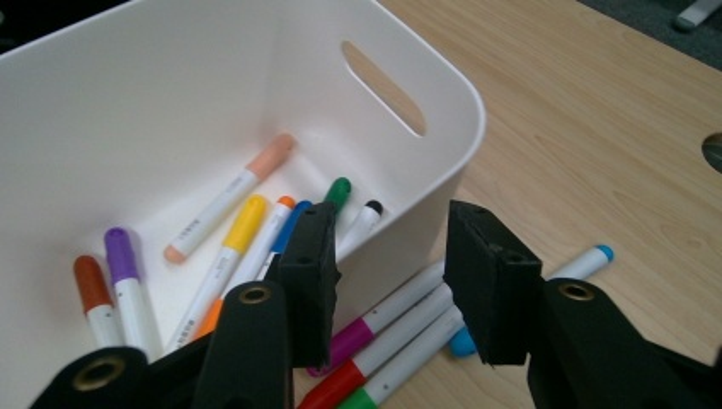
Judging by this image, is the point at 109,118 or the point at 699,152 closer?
the point at 109,118

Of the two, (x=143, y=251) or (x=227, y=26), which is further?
(x=143, y=251)

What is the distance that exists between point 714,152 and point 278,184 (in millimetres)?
367

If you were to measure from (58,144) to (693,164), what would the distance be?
0.46m

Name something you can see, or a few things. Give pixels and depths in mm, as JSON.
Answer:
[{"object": "red-capped marker", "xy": [341, 387], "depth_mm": 222}, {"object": "magenta-capped marker", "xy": [361, 339], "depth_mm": 235}, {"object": "light wooden table", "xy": [596, 135], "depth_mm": 319}, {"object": "white plastic bin", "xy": [443, 120], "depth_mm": 184}, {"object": "green-capped marker", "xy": [375, 392], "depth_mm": 221}, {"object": "light-blue-capped marker", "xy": [588, 259], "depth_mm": 255}]

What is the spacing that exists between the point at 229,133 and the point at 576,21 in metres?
0.37

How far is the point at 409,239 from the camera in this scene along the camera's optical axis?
168mm

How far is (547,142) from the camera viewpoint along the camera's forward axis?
318 millimetres

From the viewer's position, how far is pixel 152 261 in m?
0.28

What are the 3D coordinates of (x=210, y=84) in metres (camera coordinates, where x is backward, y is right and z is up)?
(-0.253, -0.103, 0.082)

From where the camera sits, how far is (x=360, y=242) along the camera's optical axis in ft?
0.35

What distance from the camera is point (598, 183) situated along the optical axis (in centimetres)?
29.8

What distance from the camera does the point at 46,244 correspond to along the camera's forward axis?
9.93 inches

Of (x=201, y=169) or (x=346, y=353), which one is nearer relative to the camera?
(x=346, y=353)

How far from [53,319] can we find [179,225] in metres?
0.10

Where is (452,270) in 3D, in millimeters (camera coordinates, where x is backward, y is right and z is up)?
(-100, 25, -18)

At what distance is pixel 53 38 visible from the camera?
184 mm

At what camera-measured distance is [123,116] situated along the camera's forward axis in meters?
0.23
